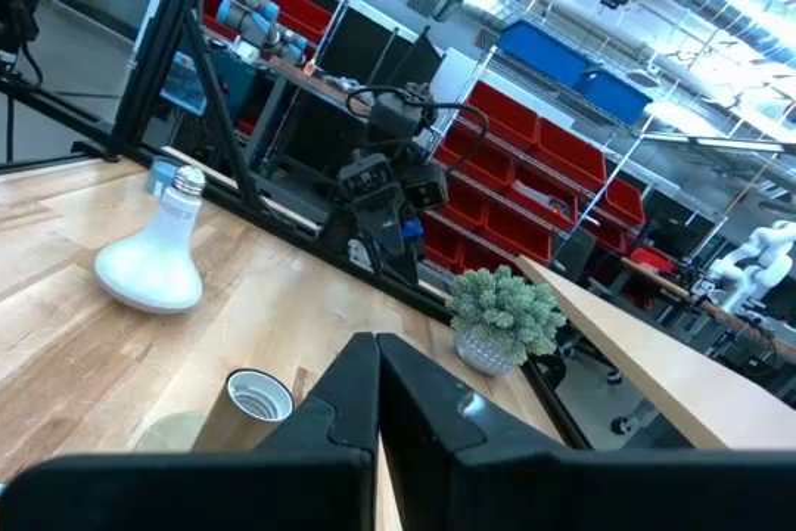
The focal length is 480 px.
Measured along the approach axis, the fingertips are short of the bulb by 26.7 centimeters.
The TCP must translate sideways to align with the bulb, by 16.5 centimeters left.
